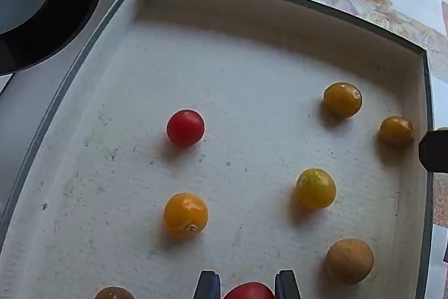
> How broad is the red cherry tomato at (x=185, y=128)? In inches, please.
Best guess: 0.8 inches.
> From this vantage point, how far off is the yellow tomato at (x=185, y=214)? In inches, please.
6.1 inches from the camera.
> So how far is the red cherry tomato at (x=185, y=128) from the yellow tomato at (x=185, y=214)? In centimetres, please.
Roughly 4.6 centimetres.
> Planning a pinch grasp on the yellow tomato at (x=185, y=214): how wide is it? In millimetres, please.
Looks like 21 millimetres.
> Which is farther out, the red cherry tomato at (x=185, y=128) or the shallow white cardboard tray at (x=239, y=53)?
That would be the shallow white cardboard tray.
